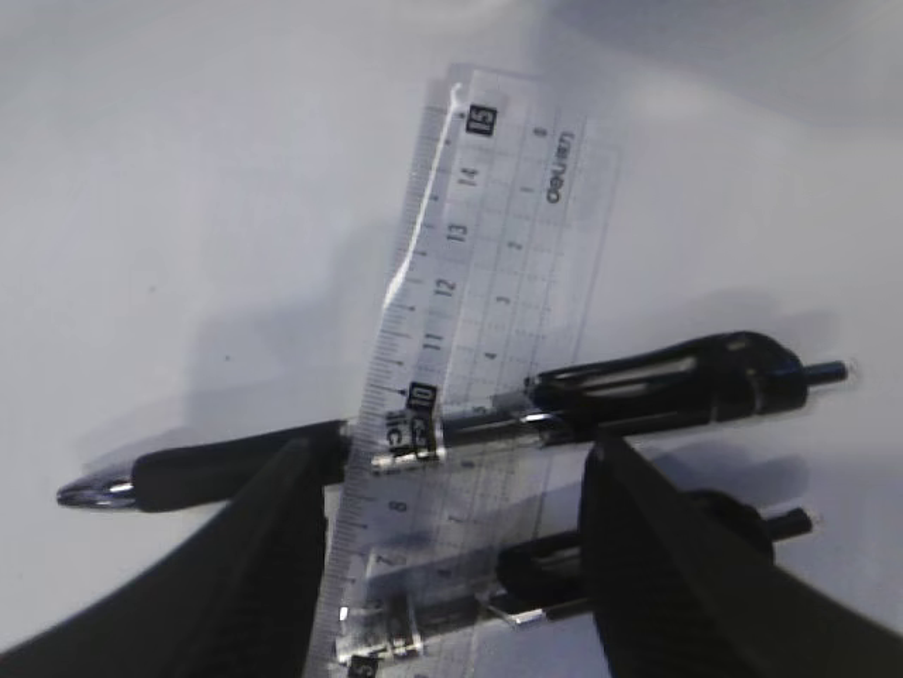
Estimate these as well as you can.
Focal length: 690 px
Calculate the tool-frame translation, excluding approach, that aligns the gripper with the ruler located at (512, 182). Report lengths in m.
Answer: 0.014 m to the right, 0.040 m up
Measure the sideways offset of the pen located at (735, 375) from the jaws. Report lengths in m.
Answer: 0.053 m to the right
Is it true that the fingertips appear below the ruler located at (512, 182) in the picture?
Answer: yes
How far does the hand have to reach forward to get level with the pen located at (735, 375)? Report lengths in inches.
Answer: 0.4 in
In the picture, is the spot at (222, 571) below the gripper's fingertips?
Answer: yes
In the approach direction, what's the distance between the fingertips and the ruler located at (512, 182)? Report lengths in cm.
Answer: 3.4 cm
